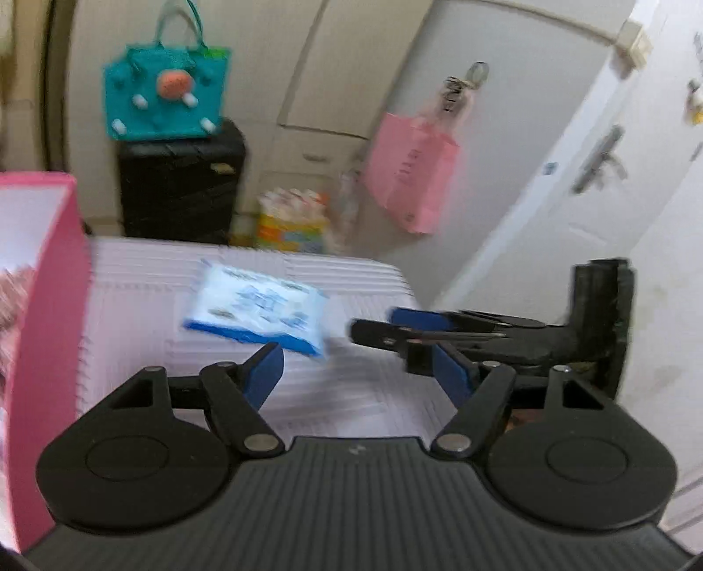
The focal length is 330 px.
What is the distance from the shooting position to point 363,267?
1.349 feet

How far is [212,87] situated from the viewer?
24.31 inches

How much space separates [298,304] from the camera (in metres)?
0.290

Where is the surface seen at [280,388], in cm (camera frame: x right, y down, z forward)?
(-6.2, 9.7, 25.5)

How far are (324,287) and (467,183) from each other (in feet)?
1.919

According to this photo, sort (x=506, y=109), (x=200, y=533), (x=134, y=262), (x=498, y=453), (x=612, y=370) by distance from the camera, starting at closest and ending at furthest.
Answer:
(x=200, y=533), (x=498, y=453), (x=612, y=370), (x=134, y=262), (x=506, y=109)

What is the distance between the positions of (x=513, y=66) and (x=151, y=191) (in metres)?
0.956

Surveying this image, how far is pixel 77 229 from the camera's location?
0.615ft

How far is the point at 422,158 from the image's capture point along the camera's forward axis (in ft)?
2.714

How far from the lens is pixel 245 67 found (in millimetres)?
769

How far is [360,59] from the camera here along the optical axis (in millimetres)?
897

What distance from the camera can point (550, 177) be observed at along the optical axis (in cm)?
62.6

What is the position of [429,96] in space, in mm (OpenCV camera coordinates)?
(229, -541, 895)

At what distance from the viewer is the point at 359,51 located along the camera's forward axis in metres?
0.873

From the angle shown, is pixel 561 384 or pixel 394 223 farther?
pixel 394 223

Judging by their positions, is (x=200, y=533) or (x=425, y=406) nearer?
(x=200, y=533)

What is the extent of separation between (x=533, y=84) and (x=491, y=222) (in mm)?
359

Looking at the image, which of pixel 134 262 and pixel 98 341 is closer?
pixel 98 341

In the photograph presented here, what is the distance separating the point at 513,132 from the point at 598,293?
622 millimetres

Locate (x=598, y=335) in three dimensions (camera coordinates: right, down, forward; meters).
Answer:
(0.161, 0.042, 0.170)

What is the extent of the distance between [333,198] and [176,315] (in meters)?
1.005

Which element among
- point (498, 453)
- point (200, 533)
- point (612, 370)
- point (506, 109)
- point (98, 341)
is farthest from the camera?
point (506, 109)

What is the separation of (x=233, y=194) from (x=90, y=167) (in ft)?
1.664
